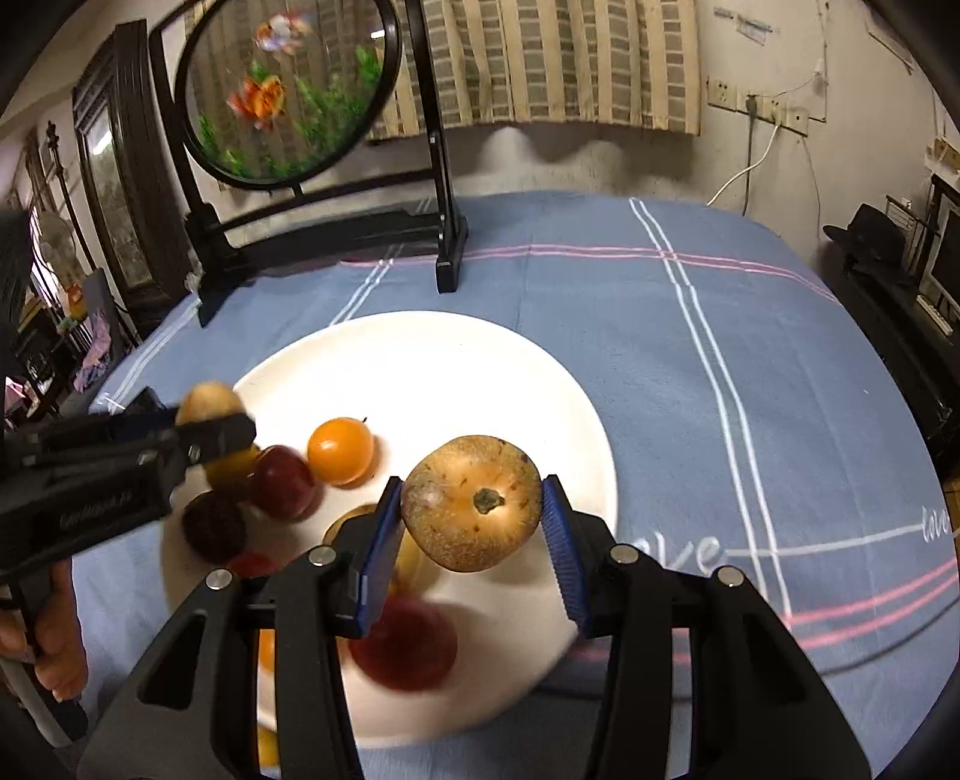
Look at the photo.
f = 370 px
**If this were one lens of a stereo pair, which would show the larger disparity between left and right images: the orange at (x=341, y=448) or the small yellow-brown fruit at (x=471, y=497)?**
the small yellow-brown fruit

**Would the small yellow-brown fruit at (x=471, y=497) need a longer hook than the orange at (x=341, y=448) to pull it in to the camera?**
no

